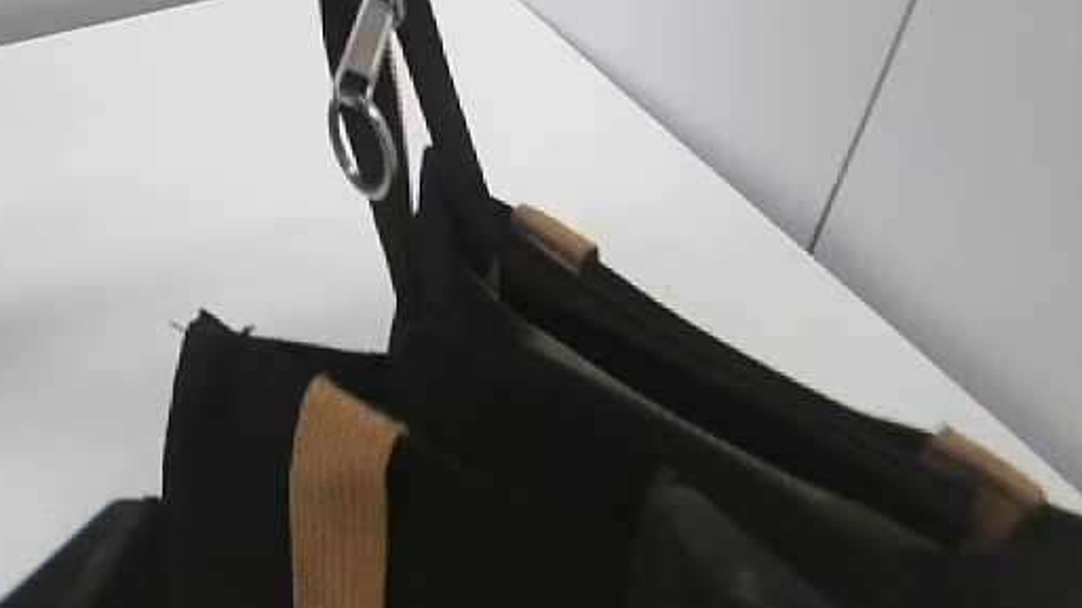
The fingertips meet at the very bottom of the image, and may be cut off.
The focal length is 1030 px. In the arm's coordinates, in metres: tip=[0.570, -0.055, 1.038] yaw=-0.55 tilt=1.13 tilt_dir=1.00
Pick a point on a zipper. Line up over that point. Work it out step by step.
Zipper: pixel (363, 70)
Going straight down, the gripper lands: below the picture
Offset right in the picture ~ -0.004 m
Offset up in the picture ~ 0.143 m
Picture right, in the arm's axes = (cos(yaw), sin(yaw)) = (cos(-0.55), sin(-0.55)) = (0.853, -0.523)
Picture up, in the arm's axes = (-sin(yaw), cos(yaw)) = (0.523, 0.853)
Move = offset right * picture right + offset up * picture up = -0.004 * (0.853, -0.523) + 0.143 * (0.523, 0.853) = (0.071, 0.124) m
Target = tip + move = (0.570, -0.055) + (0.071, 0.124) = (0.641, 0.069) m
Distance to move = sqrt(0.071**2 + 0.124**2) = 0.143 m
Lined up already (within 0.02 m)? 0.143 >= 0.02, so no
